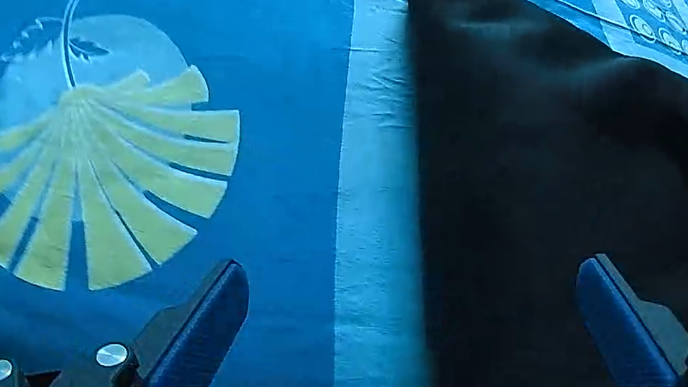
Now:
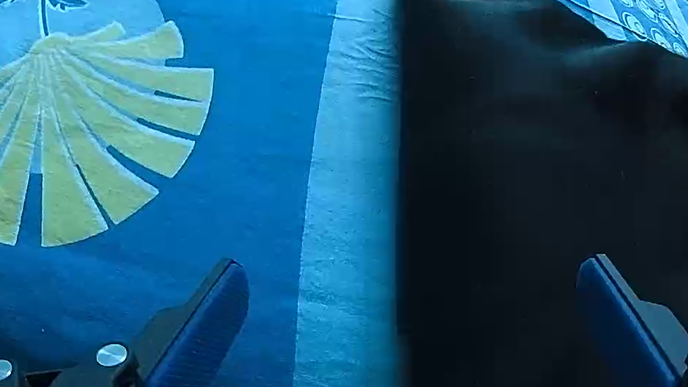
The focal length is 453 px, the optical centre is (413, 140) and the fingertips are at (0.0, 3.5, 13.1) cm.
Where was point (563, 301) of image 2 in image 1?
[569, 307]
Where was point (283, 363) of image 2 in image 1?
[324, 382]
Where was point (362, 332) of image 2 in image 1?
[394, 349]
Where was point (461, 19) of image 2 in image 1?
[469, 44]
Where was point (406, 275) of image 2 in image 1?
[431, 293]
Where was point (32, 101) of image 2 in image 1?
[67, 152]
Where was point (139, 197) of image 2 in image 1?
[179, 238]
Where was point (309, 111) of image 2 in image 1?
[333, 145]
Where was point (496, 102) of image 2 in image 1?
[508, 126]
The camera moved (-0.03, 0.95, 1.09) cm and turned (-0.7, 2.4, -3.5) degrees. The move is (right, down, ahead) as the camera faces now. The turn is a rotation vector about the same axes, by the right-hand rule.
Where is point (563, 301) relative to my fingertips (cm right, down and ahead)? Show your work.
In image 1: (569, 307)
Lens distortion: too large to triangulate
Depth ≈ 14.7 cm
Right of the camera ≈ 5.3 cm
Down from the camera ≈ 5.7 cm
From the fingertips = (right, down, depth) - fingertips = (5.3, 5.7, 14.7) - (0.0, 3.5, 13.1) = (5.3, 2.2, 1.6) cm
Between the fingers? no
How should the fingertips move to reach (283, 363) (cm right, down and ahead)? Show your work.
In image 1: (324, 382)
Lens distortion: too large to triangulate
Depth ≈ 13.3 cm
Right of the camera ≈ -4.3 cm
Down from the camera ≈ 7.4 cm
From the fingertips = (right, down, depth) - fingertips = (-4.3, 7.4, 13.3) - (0.0, 3.5, 13.1) = (-4.3, 3.9, 0.2) cm
Between the fingers? no
